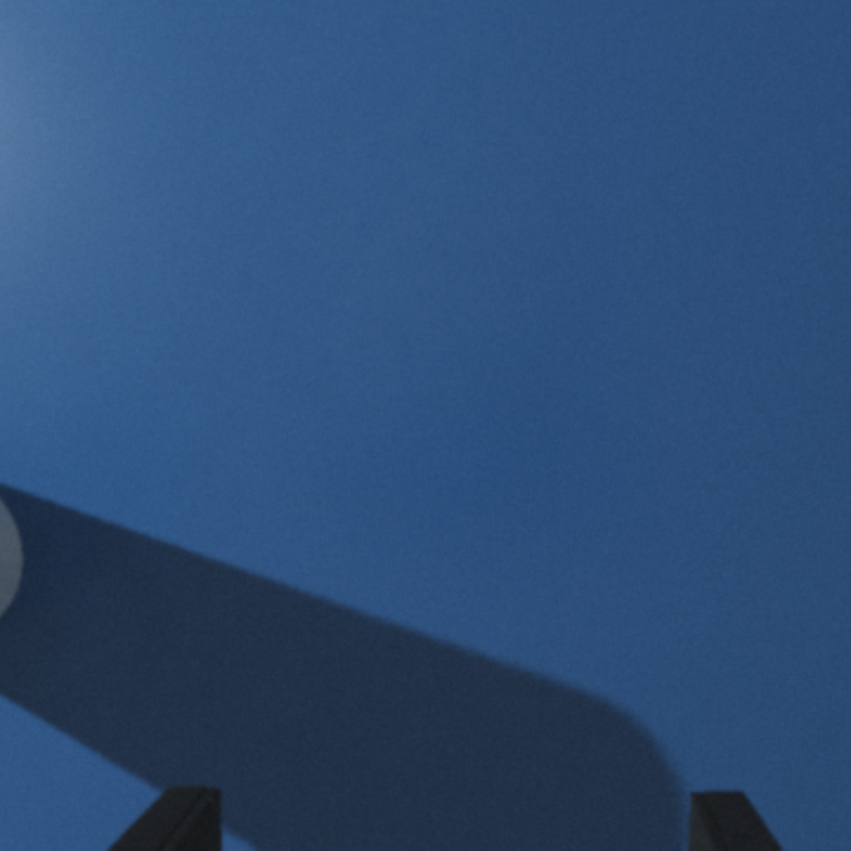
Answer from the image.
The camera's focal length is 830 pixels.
Camera-to-pixel (166, 445) range?
Answer:
Around 22.4 cm.
wrist view, fingers at pixel (648, 150), up or down?
Answer:
Up.
Say how far the tool tip is from pixel (563, 287).
Answer:
Around 13.7 cm.
left or right of the gripper, pixel (648, 150)?
Answer:
Right.
